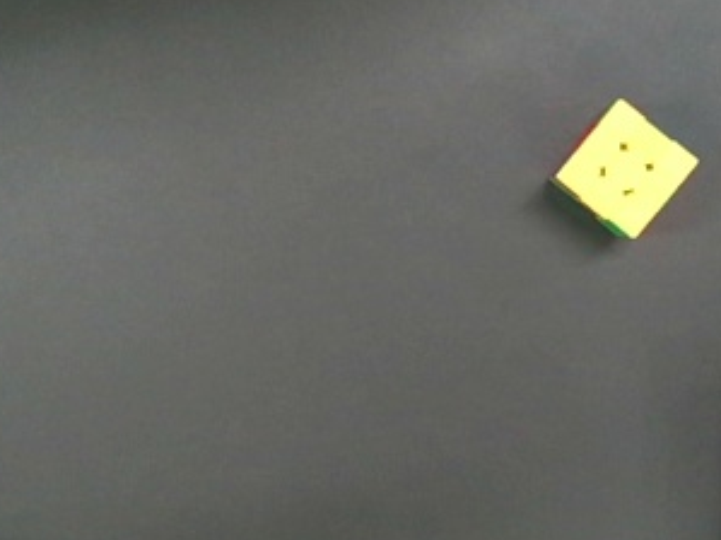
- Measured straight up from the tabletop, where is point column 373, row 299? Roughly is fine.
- 0 centimetres
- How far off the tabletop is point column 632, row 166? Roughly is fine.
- 6 centimetres
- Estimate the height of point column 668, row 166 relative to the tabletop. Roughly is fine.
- 6 centimetres
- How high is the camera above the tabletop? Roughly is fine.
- 58 centimetres
